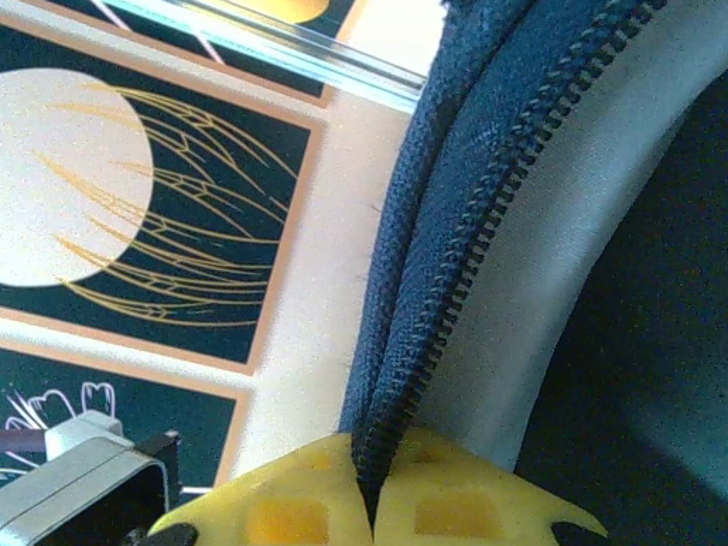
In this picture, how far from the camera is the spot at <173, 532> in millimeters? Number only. 63
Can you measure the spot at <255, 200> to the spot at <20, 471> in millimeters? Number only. 389
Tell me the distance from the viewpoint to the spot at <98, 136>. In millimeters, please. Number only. 642
